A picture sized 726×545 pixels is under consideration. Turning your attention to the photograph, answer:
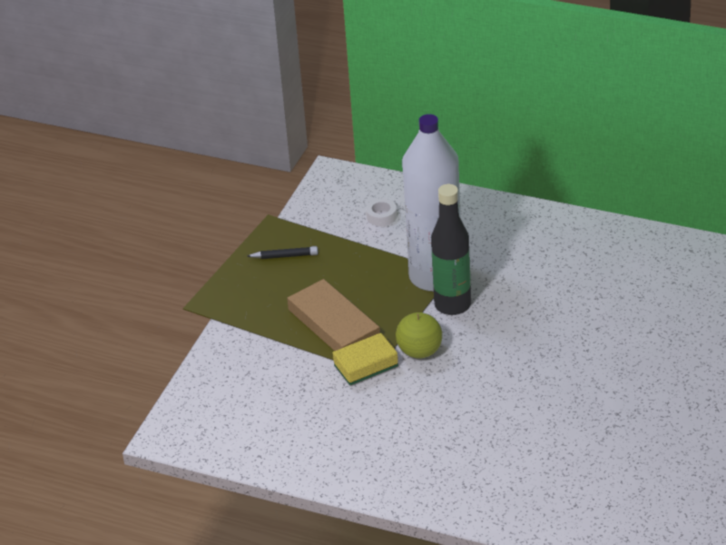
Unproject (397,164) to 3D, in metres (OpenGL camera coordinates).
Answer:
(0.063, 0.199, -3.946)

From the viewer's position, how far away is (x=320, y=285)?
3.441m

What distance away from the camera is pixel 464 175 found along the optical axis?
12.800 ft

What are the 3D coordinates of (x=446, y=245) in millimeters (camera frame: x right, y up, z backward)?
(131, 42, -3321)

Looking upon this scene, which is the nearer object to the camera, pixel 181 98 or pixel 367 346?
pixel 367 346

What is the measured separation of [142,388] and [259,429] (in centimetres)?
102.8

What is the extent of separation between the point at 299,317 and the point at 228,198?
1295 millimetres

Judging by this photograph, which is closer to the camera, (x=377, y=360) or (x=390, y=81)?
(x=377, y=360)

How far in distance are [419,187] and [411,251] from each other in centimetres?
14.4

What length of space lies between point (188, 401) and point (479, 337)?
18.48 inches

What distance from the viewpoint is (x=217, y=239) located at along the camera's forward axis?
15.001 feet

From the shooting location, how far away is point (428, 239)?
3386mm

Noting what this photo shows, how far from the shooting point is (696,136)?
3.649 metres

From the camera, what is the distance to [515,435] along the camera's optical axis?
10.490 feet

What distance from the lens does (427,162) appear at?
3300 millimetres

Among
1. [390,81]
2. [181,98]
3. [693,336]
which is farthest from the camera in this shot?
[181,98]

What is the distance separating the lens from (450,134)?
385.2 centimetres

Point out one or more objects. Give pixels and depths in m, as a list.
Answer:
- box (331, 315): 3.384 m
